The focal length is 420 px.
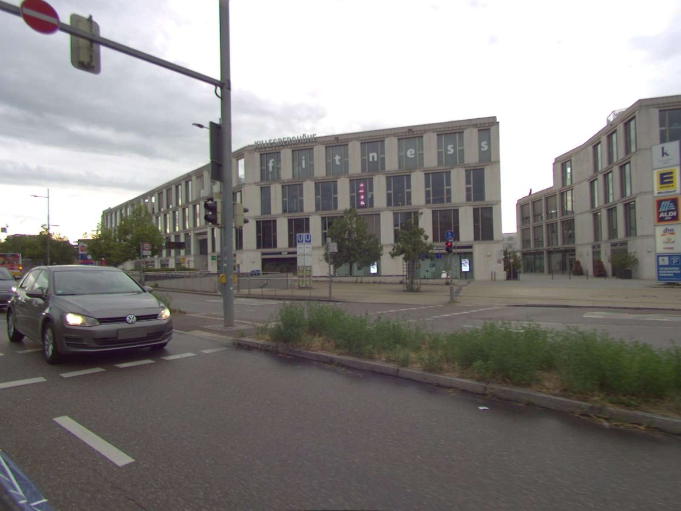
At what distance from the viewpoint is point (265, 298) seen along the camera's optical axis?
22.0 metres

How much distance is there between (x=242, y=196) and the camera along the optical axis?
52.1 meters

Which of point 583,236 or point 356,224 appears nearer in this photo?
point 356,224

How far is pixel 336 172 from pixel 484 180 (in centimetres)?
1642

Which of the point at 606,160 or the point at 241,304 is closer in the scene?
the point at 241,304

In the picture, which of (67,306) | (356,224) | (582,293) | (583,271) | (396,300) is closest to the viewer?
(67,306)

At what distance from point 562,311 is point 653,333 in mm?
5420

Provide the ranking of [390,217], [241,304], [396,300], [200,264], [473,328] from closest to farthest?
[473,328] < [241,304] < [396,300] < [390,217] < [200,264]

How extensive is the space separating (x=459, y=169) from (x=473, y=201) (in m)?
3.59

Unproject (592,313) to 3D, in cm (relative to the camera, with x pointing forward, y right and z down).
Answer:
(1406, 834, 186)

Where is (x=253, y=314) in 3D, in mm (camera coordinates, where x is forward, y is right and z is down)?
(13988, -2871, 1893)

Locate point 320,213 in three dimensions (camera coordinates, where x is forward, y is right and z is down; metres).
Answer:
(48.79, -2.30, -4.74)

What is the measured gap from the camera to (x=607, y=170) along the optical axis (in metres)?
47.0

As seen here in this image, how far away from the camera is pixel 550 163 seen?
2422 inches

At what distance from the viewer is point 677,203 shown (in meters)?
28.5

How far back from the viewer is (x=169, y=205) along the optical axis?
237 ft

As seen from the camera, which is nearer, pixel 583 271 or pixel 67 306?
pixel 67 306

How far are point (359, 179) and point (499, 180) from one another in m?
14.8

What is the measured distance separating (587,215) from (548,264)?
12.7m

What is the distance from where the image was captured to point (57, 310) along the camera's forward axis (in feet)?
21.3

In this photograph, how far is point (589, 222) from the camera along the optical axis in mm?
52207

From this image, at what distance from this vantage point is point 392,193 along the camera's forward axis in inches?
1840

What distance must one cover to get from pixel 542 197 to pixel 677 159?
3752 centimetres
